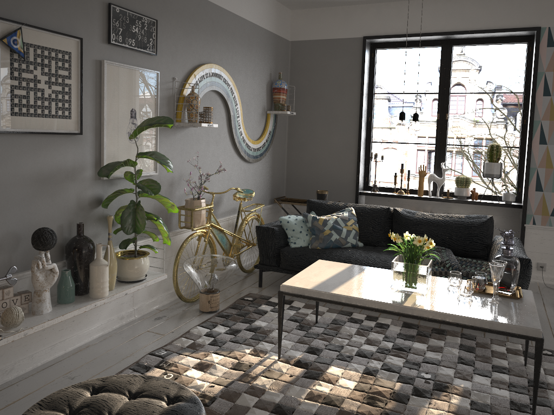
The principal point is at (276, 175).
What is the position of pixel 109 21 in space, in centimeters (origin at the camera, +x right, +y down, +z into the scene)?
(-112, -103, 322)

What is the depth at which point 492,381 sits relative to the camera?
285 cm

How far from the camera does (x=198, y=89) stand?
12.6ft

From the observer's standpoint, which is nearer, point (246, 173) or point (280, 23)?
point (246, 173)

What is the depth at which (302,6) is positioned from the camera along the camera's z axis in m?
5.79

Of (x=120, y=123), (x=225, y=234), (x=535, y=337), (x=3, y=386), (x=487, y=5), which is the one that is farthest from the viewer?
(x=487, y=5)

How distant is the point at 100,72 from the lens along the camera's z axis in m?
3.20

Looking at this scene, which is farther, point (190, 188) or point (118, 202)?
point (190, 188)

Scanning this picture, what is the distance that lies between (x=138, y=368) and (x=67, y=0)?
7.45 feet

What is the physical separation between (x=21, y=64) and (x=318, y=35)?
12.8 feet

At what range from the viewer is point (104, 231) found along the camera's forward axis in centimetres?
333

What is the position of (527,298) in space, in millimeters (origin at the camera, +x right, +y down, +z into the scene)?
(1506, 742, 2881)

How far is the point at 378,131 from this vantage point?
3651 cm

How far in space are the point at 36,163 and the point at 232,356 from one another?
1.68 meters

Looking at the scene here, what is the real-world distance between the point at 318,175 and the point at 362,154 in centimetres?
61

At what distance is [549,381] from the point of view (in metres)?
2.86

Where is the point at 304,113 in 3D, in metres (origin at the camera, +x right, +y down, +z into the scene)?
(0.35, -0.77, 5.99)

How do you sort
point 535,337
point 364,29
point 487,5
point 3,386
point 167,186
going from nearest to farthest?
point 535,337
point 3,386
point 167,186
point 487,5
point 364,29

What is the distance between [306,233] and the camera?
4.49 m

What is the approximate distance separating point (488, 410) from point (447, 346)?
0.78 meters

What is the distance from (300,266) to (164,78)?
6.49ft

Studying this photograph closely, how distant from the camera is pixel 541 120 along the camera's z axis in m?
4.92

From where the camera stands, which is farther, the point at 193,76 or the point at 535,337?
the point at 193,76
